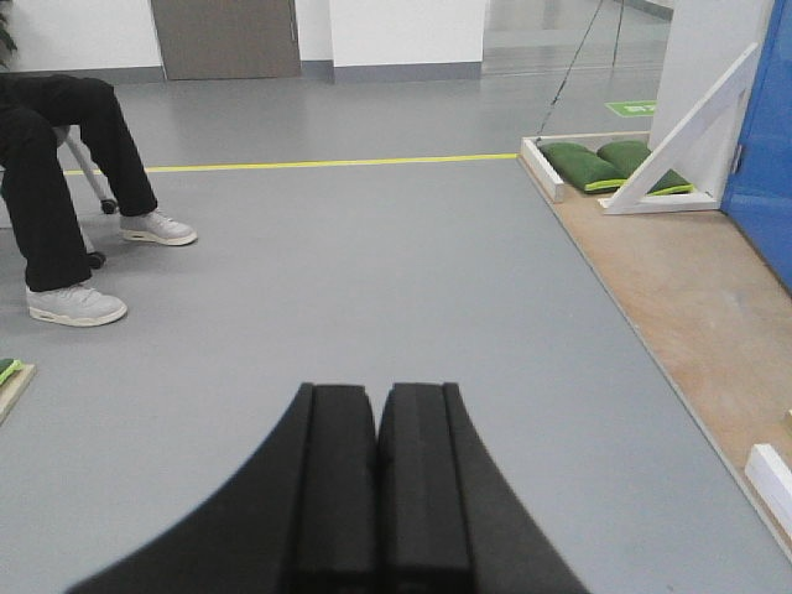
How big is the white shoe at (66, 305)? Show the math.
Actual span ≈ 25.7 cm
Edges: (29, 305), (125, 305)
Span in the image = 125 - 29 = 96 px
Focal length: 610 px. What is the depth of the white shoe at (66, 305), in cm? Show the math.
Distance from the camera = focal length · actual span / span in the image = 610 · 25.7 / 96 = 163.3 cm
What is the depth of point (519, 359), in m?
1.519
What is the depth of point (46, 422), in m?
1.391
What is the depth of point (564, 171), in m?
2.425
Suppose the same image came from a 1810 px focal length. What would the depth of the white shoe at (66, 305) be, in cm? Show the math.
Distance from the camera = focal length · actual span / span in the image = 1810 · 25.7 / 96 = 484.6 cm
